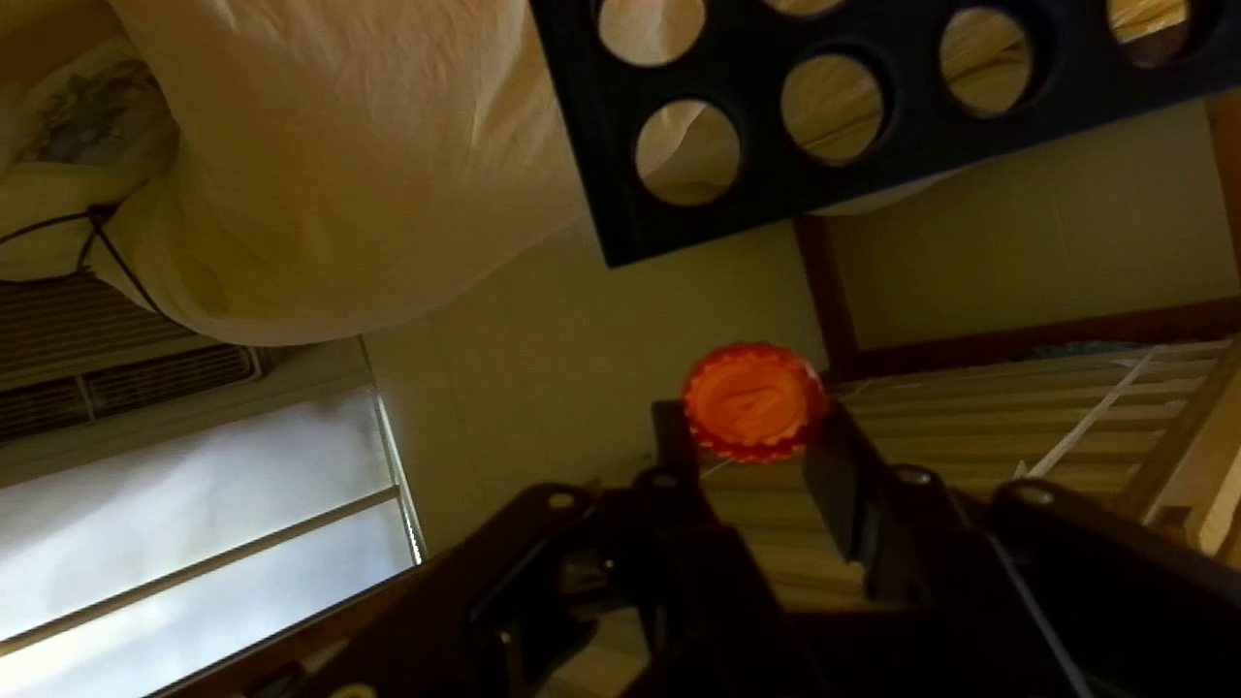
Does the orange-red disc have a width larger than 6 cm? No
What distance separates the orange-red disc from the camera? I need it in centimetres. 15.6 cm
